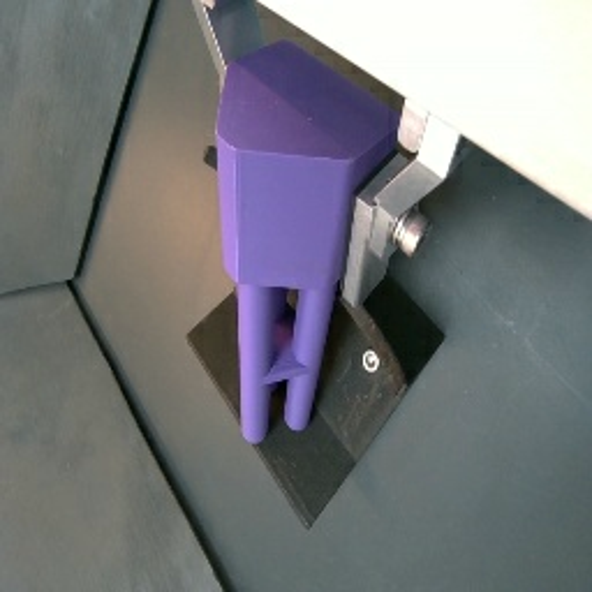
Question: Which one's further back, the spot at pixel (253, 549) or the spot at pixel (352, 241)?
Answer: spot at pixel (253, 549)

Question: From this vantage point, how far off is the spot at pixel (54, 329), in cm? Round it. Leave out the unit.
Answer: 37

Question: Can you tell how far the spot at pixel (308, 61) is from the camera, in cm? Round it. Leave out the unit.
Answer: 12

